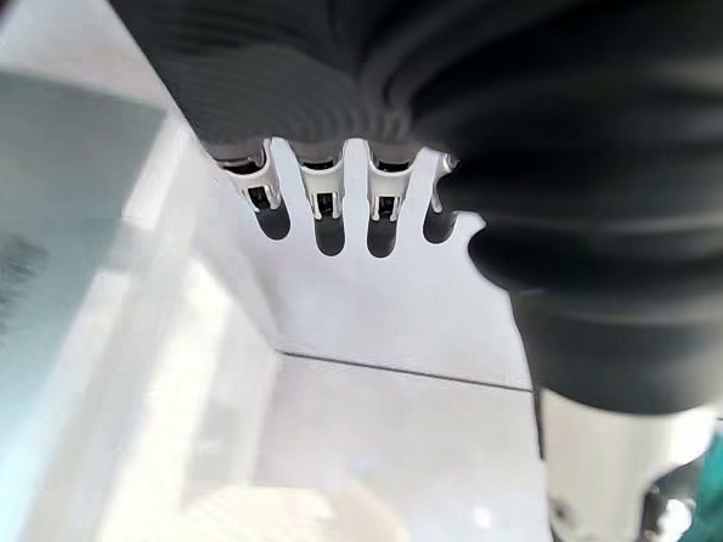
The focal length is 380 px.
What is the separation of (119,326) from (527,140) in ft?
0.684

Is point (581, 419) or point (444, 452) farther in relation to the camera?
point (444, 452)

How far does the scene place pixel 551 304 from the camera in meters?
0.069

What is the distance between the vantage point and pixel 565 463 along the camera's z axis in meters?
0.092

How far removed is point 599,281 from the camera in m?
0.062

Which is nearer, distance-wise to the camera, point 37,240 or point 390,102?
point 390,102

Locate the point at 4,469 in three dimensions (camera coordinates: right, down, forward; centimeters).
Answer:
(-13.7, 7.6, 14.0)

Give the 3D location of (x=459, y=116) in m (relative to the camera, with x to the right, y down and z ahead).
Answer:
(0.016, -0.025, 0.064)

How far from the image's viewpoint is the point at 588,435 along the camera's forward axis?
3.15 inches

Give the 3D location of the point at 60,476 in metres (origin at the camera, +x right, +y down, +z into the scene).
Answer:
(-0.135, 0.093, 0.166)

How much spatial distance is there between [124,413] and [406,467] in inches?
22.16

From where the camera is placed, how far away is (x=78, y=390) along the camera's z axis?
169mm

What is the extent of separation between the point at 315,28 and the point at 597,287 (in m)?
0.063

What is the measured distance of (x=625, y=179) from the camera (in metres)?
0.054

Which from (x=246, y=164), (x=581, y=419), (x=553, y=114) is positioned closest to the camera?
(x=553, y=114)

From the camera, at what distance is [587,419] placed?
0.255ft

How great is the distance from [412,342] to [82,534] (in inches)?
22.78

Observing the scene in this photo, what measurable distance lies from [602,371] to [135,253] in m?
0.209

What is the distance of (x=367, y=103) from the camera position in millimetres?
78

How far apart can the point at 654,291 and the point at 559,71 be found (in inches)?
1.43

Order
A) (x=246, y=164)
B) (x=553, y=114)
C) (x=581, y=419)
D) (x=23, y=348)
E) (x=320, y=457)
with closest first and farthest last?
(x=553, y=114) < (x=581, y=419) < (x=246, y=164) < (x=23, y=348) < (x=320, y=457)

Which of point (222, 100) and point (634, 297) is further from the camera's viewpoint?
point (222, 100)

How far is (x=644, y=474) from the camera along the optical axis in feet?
0.258
